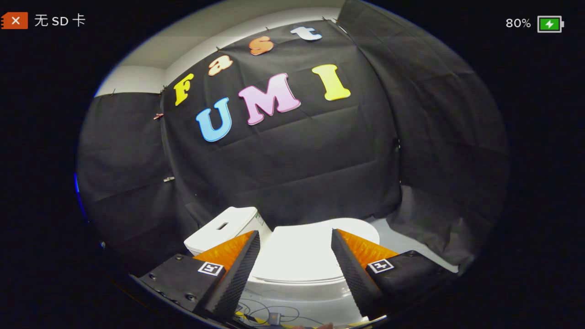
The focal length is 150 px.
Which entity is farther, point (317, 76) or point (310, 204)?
point (310, 204)

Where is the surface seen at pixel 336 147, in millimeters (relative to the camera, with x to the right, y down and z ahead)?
(243, -138, 879)

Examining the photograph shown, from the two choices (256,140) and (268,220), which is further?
(268,220)

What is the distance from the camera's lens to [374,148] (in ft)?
2.788

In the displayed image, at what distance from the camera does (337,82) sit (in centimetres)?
76.2

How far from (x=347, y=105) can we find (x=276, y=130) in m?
0.479

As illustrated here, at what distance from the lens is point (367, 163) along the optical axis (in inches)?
34.76

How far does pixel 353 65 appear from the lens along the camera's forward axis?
70.6 centimetres

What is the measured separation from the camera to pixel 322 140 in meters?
0.876

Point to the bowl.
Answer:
(301, 294)

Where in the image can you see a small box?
[274,317]

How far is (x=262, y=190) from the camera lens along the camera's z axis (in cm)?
100.5

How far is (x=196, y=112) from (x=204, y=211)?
3.233ft

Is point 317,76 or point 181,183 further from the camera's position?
point 181,183

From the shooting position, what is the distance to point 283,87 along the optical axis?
81.7 cm

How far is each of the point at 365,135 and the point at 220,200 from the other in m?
1.204

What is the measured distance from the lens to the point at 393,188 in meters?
0.940

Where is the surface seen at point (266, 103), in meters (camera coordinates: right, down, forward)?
(-0.194, -0.472, 0.853)

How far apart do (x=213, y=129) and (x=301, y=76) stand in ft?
2.458
